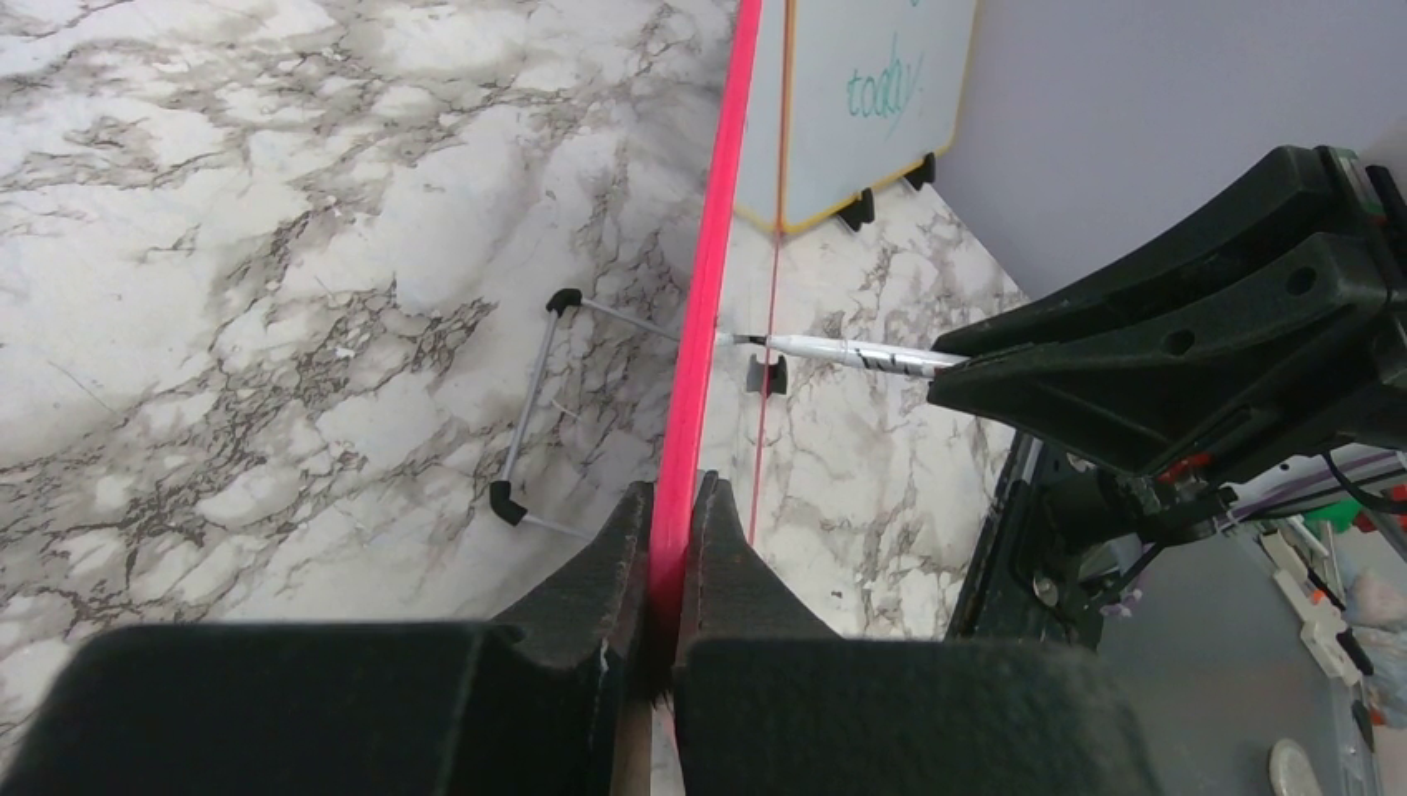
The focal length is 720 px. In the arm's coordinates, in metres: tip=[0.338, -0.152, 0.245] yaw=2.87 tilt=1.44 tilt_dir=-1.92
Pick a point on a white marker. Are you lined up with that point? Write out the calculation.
White marker: at (921, 364)
Where the gripper would land if lowered vertically: (425, 679)
Error right in the image ≈ 0.113 m
Error up in the image ≈ 0.089 m
Image right, in the arm's axes = (cos(yaw), sin(yaw)) = (cos(2.87), sin(2.87)) = (-0.963, 0.268)
Image up, in the arm's axes = (-sin(yaw), cos(yaw)) = (-0.268, -0.963)
Move = error right × image right + error up × image up = 0.113 × (-0.963, 0.268) + 0.089 × (-0.268, -0.963) = (-0.133, -0.055) m
Target = tip + move = (0.338, -0.152) + (-0.133, -0.055) = (0.205, -0.207) m
Length of the move = √((-0.133)² + (-0.055)²) = 0.144 m
Lined up (within 0.02 m)? 0.144 ≥ 0.02, so no
